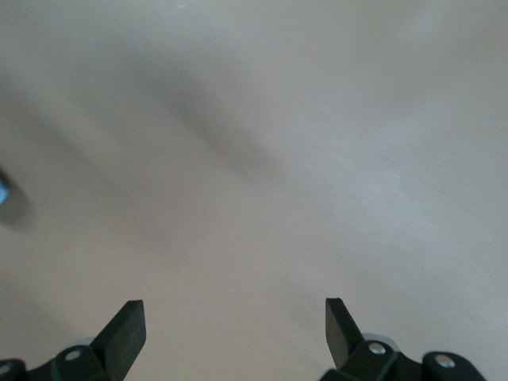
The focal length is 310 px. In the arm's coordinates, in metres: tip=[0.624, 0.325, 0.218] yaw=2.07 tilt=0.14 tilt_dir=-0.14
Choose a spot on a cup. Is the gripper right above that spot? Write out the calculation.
Cup: pixel (2, 191)
Where the gripper would land: (259, 201)
Offset right in the picture ≈ -0.314 m
Offset up in the picture ≈ 0.013 m
Picture right, in the arm's axes = (cos(yaw), sin(yaw)) = (cos(2.07), sin(2.07)) = (-0.479, 0.878)
Picture up, in the arm's axes = (-sin(yaw), cos(yaw)) = (-0.878, -0.479)
Move = offset right * picture right + offset up * picture up = -0.314 * (-0.479, 0.878) + 0.013 * (-0.878, -0.479) = (0.139, -0.282) m
Goal = tip + move = (0.624, 0.325) + (0.139, -0.282) = (0.763, 0.043) m
Distance to move = sqrt(0.139^2 + (-0.282)^2) = 0.314 m
Lined up (within 0.02 m)? 0.314 >= 0.02, so no
